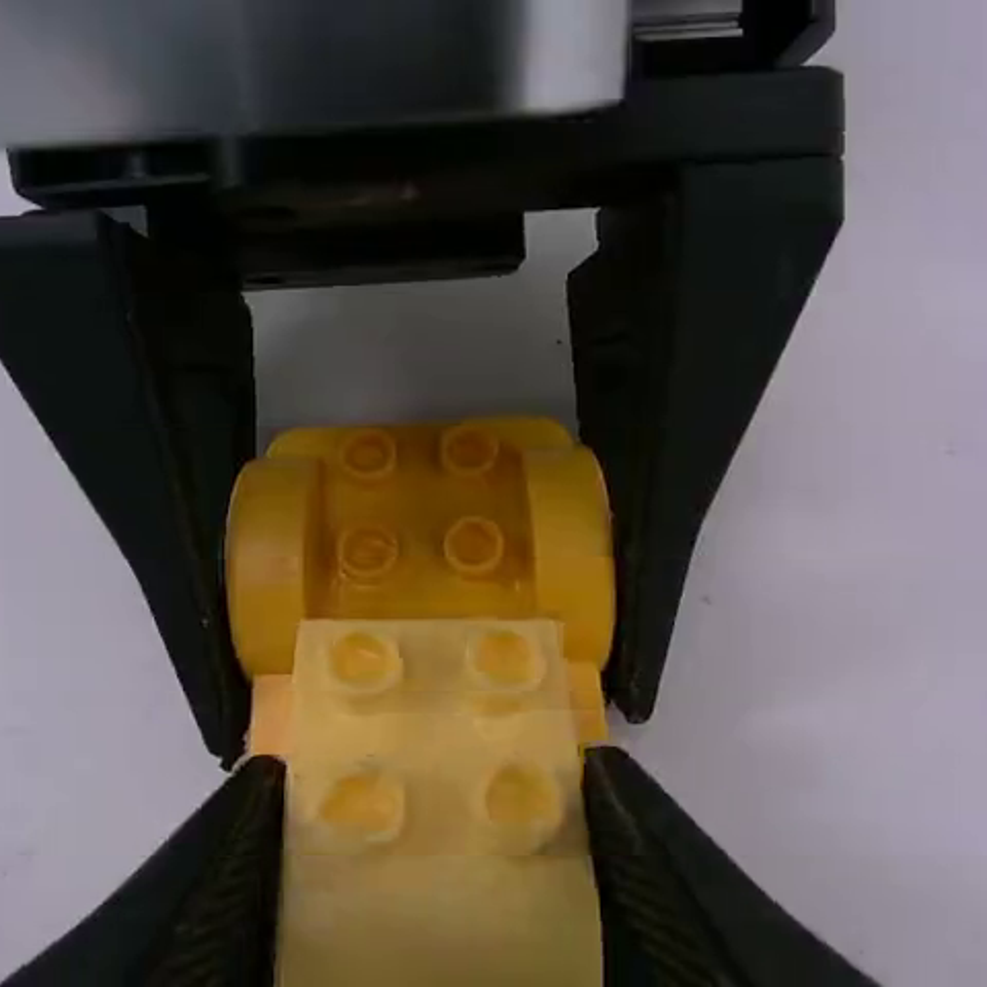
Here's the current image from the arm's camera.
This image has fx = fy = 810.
What's the z-distance of the block near 439,864 from the camera in centimeters? Round it.
It's roughly 8 cm from the lens.

